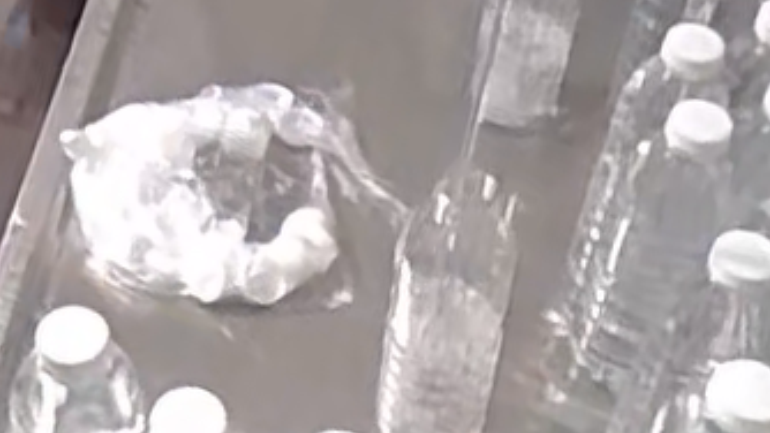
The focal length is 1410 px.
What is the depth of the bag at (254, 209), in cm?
91.1
